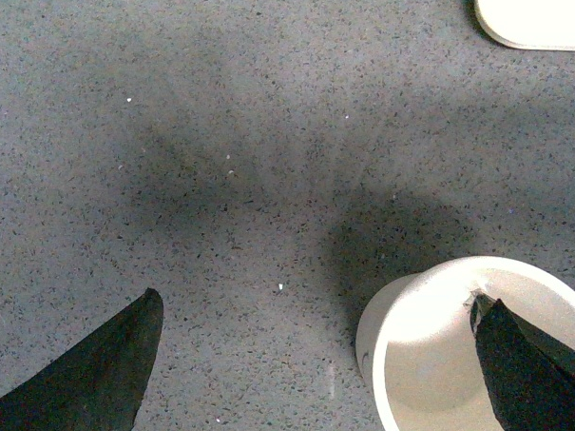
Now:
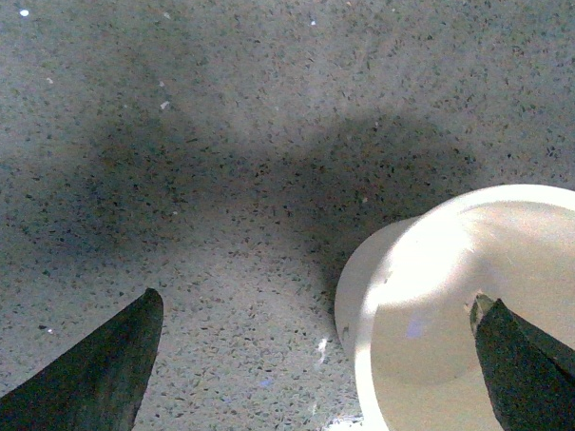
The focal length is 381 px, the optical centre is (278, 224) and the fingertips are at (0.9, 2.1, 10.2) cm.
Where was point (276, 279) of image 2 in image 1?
[309, 315]
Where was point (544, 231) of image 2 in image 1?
[522, 295]
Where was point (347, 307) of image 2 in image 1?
[367, 336]
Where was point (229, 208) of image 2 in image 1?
[275, 256]
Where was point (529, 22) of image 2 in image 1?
[515, 125]
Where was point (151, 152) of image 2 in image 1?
[217, 209]
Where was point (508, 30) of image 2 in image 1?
[499, 130]
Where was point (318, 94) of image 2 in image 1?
[349, 172]
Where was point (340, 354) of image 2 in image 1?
[359, 380]
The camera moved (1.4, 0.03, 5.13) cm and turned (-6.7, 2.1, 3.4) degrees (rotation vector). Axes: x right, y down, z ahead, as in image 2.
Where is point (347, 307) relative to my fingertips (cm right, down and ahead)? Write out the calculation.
Same point in image 1: (367, 336)
Lens distortion: small
With the camera's turn undone = (367, 336) rotated by (6.7, -2.1, -3.4) degrees = (355, 284)
Shift in y = 284 - 307 = -23 px
Pixels from centre = 284 - 224 = 60 px
Depth = (focal length * move down - pixels from centre * move ahead) / shift = (381 * 0.03 - 60 * 5.13) / (-23) = (11.43 - 307.8) / (-23) = -296.37 / (-23) = 12.9 cm
Right of the camera = (x - centre x) * depth / focal length = (347 - 278) * 12.9 / 381 = 2.3 cm
Down from the camera = (y - centre y) * depth / focal length = (307 - 224) * 12.9 / 381 = 2.8 cm
Offset = (right, down, depth) - fingertips = (2.3, 2.8, 12.9) - (0.9, 2.1, 10.2) = (1.4, 0.7, 2.7) cm
Between the fingers? no
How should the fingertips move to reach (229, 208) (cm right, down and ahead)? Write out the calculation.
Same point in image 1: (275, 256)
Lens distortion: small
With the camera's turn undone = (275, 256) rotated by (6.7, -2.1, -3.4) degrees = (262, 212)
Shift in x = 262 - 229 = 33 px
Pixels from centre = 262 - 278 = -16 px
Depth = (focal length * move right - pixels from centre * move ahead) / shift = (381 * 1.4 - (-16) * 5.13) / 33 = (533.4 - (-82.08)) / 33 = 615.48 / 33 = 18.7 cm
Right of the camera = (x - centre x) * depth / focal length = (229 - 278) * 18.7 / 381 = -2.4 cm
Down from the camera = (y - centre y) * depth / focal length = (208 - 224) * 18.7 / 381 = -0.8 cm
Offset = (right, down, depth) - fingertips = (-2.4, -0.8, 18.7) - (0.9, 2.1, 10.2) = (-3.3, -2.9, 8.5) cm
Between the fingers? no
